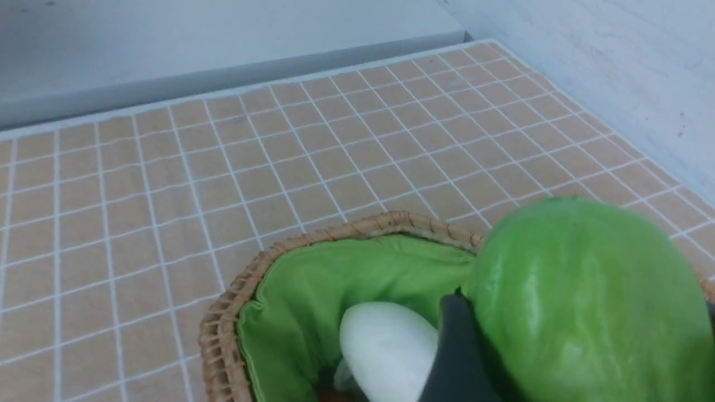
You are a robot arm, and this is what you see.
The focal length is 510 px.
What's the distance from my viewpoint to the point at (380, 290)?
Roughly 32.2 cm.

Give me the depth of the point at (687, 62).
Roughly 49.2 cm.

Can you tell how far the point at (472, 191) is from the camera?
Roughly 51.8 cm.

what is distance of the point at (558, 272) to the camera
Roughly 10.6 cm.

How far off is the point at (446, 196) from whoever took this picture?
Roughly 51.2 cm.

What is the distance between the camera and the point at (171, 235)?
Roughly 46.3 cm.

